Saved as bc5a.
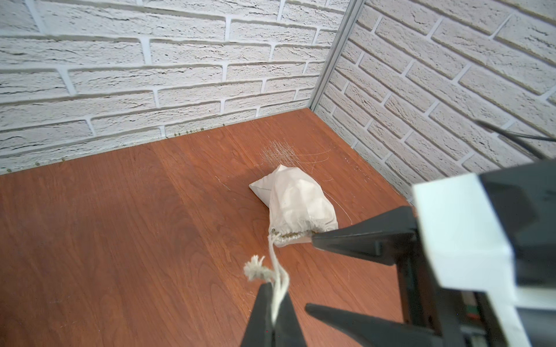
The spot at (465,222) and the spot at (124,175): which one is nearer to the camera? the spot at (465,222)
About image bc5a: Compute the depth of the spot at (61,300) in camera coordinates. 0.277 m
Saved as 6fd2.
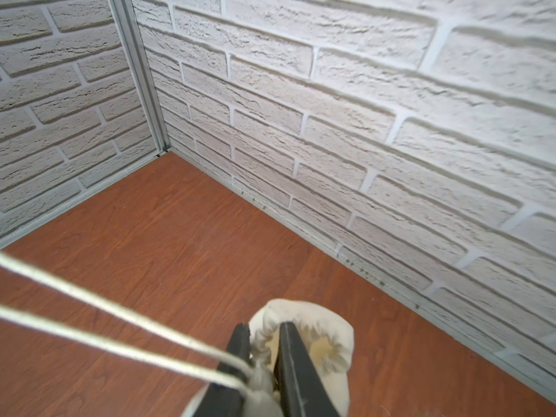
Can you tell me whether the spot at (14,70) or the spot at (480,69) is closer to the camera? the spot at (480,69)
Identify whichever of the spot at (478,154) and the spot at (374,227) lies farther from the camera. the spot at (374,227)
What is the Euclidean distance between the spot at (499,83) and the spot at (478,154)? 0.074 m
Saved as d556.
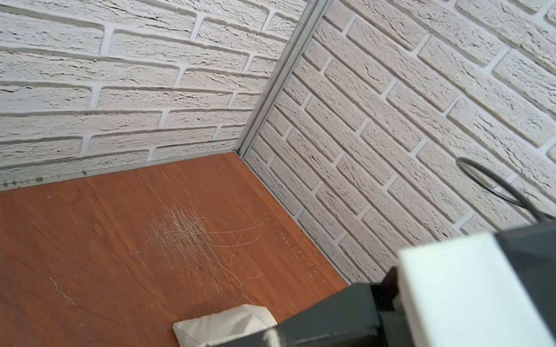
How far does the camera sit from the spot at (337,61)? 0.700 m
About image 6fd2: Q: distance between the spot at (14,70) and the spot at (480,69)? 0.725 m
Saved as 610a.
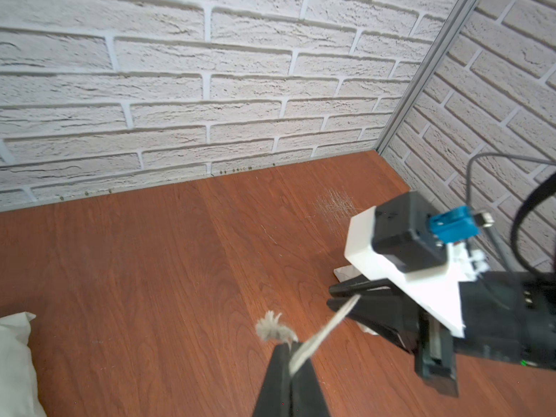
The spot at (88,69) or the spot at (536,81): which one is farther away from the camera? the spot at (536,81)
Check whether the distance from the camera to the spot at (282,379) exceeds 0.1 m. no
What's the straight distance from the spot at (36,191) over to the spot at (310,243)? 0.509 m
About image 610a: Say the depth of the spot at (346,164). 0.717 m
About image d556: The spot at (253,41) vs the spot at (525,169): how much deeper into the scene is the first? 0.121 m
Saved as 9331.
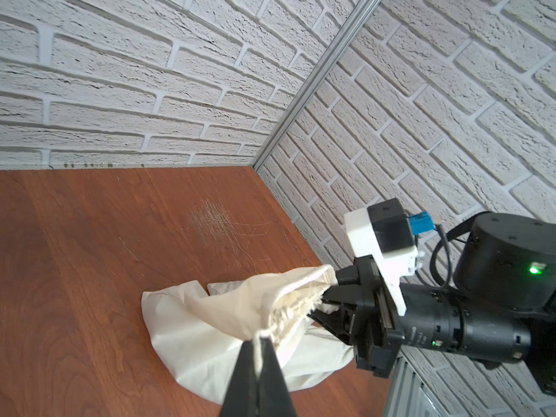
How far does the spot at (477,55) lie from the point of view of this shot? 0.524 m
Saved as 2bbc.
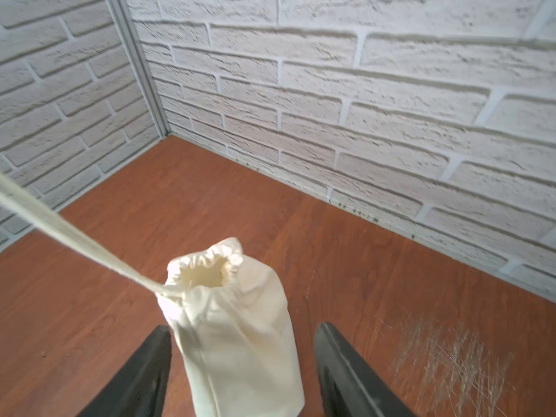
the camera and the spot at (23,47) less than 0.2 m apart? no
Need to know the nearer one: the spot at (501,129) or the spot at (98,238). the spot at (501,129)
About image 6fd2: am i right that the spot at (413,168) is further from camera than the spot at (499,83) yes
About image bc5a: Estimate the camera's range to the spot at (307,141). 0.661 m
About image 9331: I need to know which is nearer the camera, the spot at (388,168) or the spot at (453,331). the spot at (453,331)
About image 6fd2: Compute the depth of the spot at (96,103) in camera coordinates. 0.534 m
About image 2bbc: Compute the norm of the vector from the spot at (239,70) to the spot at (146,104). 0.421 m
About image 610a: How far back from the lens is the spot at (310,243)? 0.515 m
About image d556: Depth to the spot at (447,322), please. 0.066 m
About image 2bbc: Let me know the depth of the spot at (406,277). 0.441 m
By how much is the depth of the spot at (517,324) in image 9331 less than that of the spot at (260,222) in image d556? 0.486 m
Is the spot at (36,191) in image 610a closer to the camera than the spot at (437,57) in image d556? yes
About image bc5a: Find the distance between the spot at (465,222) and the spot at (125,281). 0.410 m
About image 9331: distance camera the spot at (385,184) 0.650 m
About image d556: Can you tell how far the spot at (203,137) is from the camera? 0.762 m
